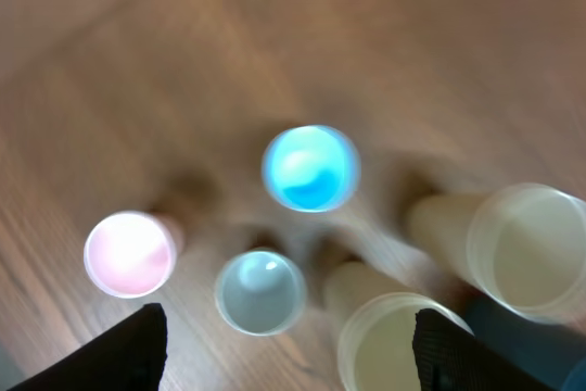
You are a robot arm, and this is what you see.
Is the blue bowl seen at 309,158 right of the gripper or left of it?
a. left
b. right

b

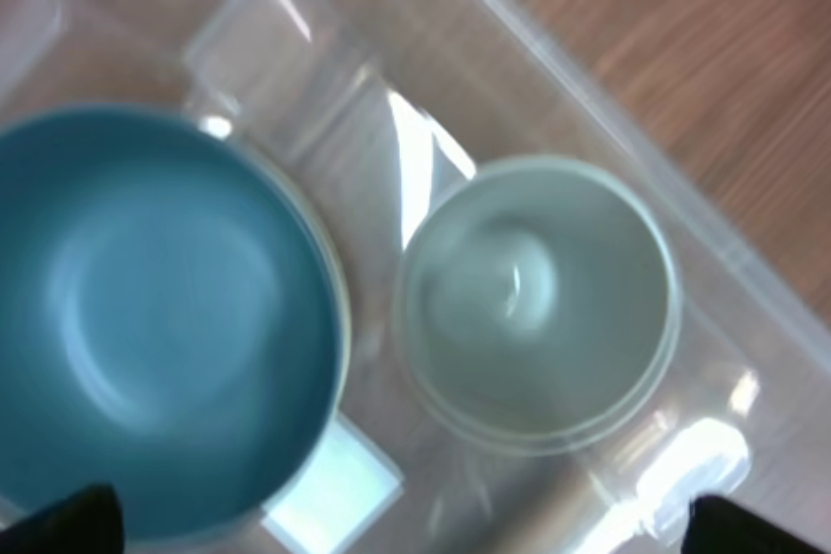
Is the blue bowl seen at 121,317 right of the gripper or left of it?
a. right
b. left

b

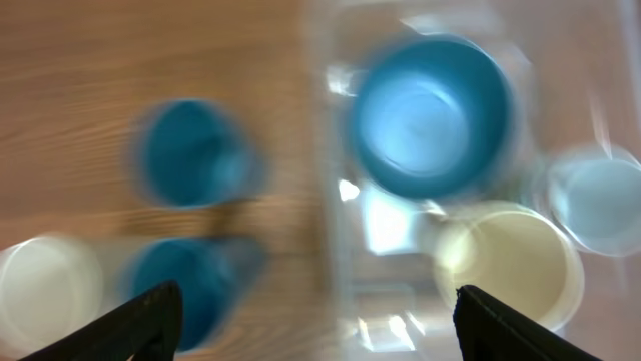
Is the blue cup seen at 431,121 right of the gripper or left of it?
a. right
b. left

a

